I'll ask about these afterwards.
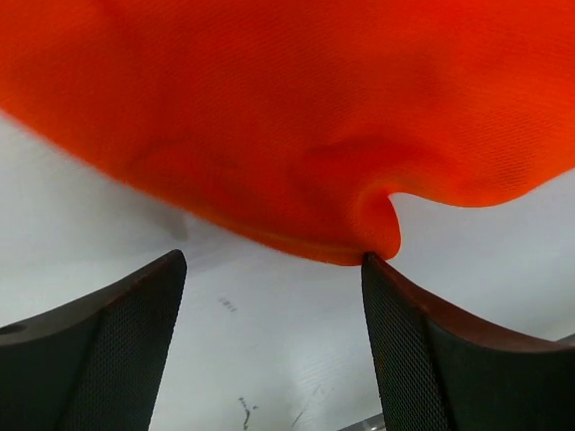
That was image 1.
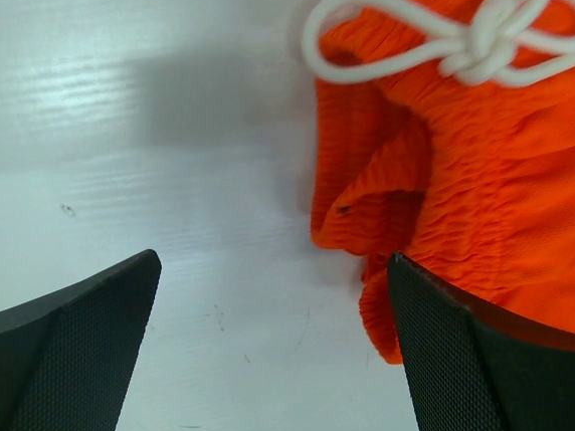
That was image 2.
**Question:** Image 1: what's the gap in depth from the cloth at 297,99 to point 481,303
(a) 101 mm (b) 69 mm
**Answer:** (a)

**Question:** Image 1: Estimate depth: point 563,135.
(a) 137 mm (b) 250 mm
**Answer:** (a)

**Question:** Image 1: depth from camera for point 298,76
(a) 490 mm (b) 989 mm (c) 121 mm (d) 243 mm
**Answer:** (c)

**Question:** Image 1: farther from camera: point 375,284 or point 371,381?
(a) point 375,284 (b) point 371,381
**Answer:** (b)

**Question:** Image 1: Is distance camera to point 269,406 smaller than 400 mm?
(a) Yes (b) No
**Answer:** (a)

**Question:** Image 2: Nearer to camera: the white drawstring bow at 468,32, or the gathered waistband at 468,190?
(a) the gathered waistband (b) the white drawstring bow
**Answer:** (b)

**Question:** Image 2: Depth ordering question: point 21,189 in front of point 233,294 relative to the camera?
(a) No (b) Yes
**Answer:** (b)

